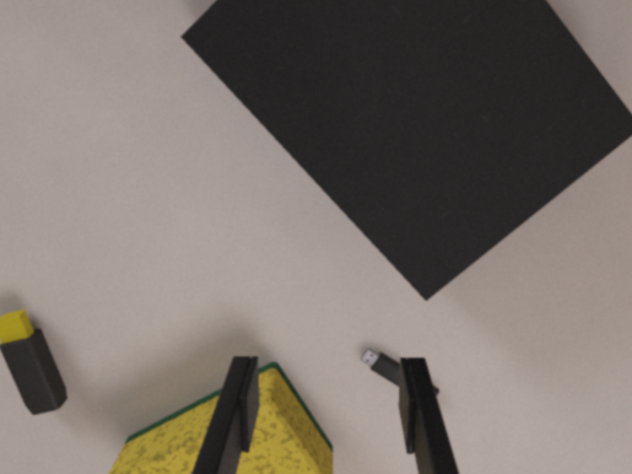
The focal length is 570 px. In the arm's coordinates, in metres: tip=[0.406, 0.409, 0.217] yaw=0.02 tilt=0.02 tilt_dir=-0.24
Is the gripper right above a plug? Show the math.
Plug: at (384, 366)
Where the gripper would land: (328, 253)
Error right in the image ≈ 0.028 m
Error up in the image ≈ -0.060 m
Image right, in the arm's axes = (cos(yaw), sin(yaw)) = (cos(0.02), sin(0.02)) = (1.000, 0.020)
Image up, in the arm's axes = (-sin(yaw), cos(yaw)) = (-0.020, 1.000)
Move = error right * image right + error up * image up = 0.028 * (1.000, 0.020) + (-0.060) * (-0.020, 1.000) = (0.029, -0.059) m
Goal = tip + move = (0.406, 0.409) + (0.029, -0.059) = (0.435, 0.350) m
Distance to move = sqrt(0.029^2 + (-0.059)^2) = 0.066 m
Lined up (within 0.02 m)? 0.066 >= 0.02, so no
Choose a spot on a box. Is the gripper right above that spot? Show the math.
Box: at (414, 84)
Where the gripper would land: (328, 253)
Error right in the image ≈ 0.033 m
Error up in the image ≈ 0.083 m
Image right, in the arm's axes = (cos(yaw), sin(yaw)) = (cos(0.02), sin(0.02)) = (1.000, 0.020)
Image up, in the arm's axes = (-sin(yaw), cos(yaw)) = (-0.020, 1.000)
Move = error right * image right + error up * image up = 0.033 * (1.000, 0.020) + 0.083 * (-0.020, 1.000) = (0.031, 0.084) m
Goal = tip + move = (0.406, 0.409) + (0.031, 0.084) = (0.437, 0.493) m
Distance to move = sqrt(0.031^2 + 0.084^2) = 0.090 m
Lined up (within 0.02 m)? 0.090 >= 0.02, so no
